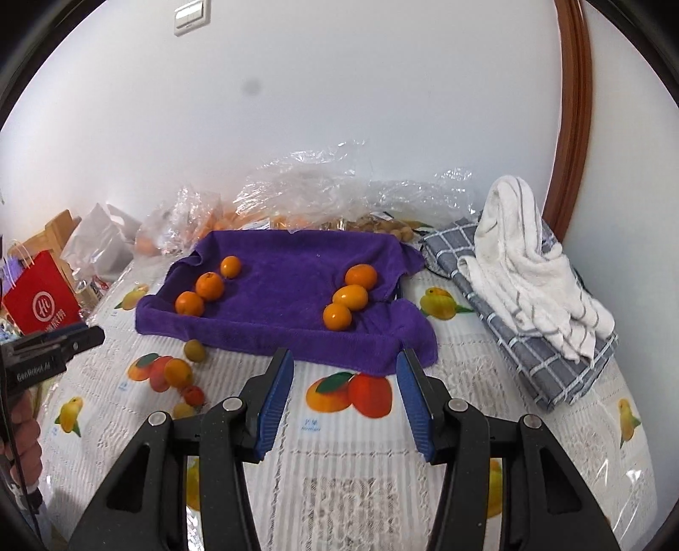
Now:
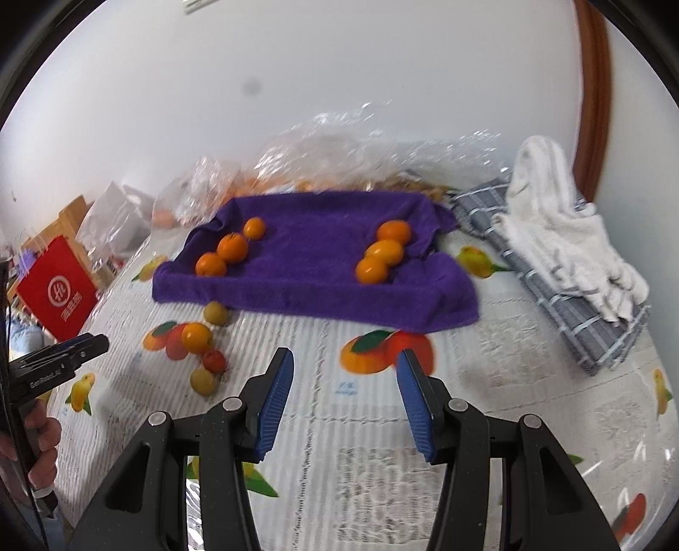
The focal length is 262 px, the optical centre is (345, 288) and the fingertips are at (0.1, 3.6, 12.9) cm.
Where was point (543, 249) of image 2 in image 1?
[505, 293]
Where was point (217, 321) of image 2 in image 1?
[196, 358]
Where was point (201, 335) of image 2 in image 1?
[182, 369]
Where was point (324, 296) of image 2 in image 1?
[293, 340]
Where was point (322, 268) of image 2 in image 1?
[292, 310]
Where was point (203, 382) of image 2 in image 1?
[185, 413]
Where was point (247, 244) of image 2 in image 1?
[223, 283]
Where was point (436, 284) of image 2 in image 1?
[396, 332]
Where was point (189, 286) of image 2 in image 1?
[170, 322]
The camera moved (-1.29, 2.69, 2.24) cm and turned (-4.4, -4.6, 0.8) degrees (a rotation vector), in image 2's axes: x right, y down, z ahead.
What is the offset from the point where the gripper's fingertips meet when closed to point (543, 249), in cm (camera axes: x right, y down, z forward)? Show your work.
Match in image 1: (505, 293)
Lens distortion: too large to triangulate
Estimated depth ~ 23.7 cm
Right of the camera ~ 23.0 cm
Down from the camera ~ -4.5 cm
From the fingertips = (right, down, depth) - fingertips = (23.0, -4.5, 23.7) - (0.1, 3.6, 12.9) = (22.9, -8.1, 10.8) cm
Between the fingers? no
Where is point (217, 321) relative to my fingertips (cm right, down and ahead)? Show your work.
Match in image 1: (196, 358)
Lens distortion: too large to triangulate
Estimated depth ~ 25.1 cm
Right of the camera ~ -13.4 cm
Down from the camera ~ 3.5 cm
From the fingertips = (right, down, depth) - fingertips = (-13.4, 3.5, 25.1) - (0.1, 3.6, 12.9) = (-13.5, -0.1, 12.2) cm
Between the fingers? no
